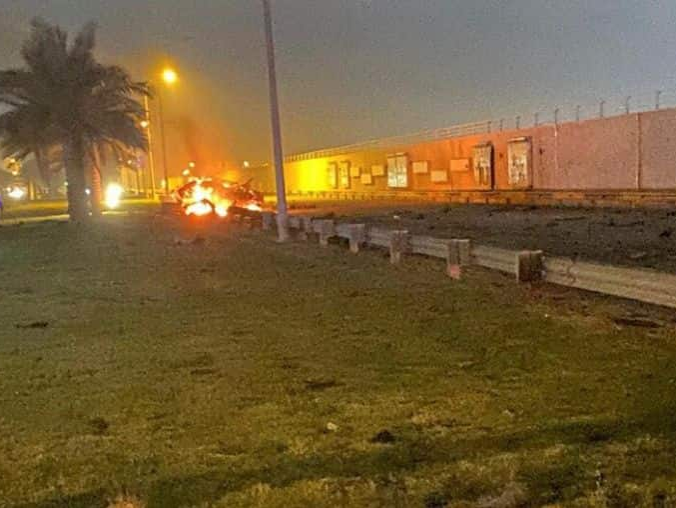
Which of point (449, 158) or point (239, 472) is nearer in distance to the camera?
point (239, 472)

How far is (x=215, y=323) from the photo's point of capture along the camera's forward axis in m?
11.8

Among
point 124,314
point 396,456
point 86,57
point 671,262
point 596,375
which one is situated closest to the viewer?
point 396,456

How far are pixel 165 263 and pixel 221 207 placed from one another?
2875cm

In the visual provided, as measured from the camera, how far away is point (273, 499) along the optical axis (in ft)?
16.7

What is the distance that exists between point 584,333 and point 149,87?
4049 centimetres

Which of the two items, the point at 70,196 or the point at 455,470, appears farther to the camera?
the point at 70,196

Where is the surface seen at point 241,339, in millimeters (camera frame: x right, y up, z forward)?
(-1141, -1007, 10575)

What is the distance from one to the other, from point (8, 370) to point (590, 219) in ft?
83.9

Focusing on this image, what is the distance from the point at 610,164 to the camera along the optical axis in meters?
44.8

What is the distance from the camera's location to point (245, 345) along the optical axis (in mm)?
10150

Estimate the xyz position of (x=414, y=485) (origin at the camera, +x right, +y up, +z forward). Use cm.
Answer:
(45, -134, 518)

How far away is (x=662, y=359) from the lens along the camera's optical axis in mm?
8217

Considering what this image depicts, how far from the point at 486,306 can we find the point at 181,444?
21.7 ft

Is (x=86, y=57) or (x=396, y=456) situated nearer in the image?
(x=396, y=456)

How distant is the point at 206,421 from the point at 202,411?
0.32 m

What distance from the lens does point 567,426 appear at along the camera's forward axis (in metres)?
6.26

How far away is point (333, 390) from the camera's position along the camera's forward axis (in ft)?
25.4

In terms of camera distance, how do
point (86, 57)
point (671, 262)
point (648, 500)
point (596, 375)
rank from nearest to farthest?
1. point (648, 500)
2. point (596, 375)
3. point (671, 262)
4. point (86, 57)

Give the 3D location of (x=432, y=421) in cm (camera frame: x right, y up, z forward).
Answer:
(70, -123, 656)

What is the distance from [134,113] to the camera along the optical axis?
45049 millimetres

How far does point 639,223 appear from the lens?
2812 centimetres

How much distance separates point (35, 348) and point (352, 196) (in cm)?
6811
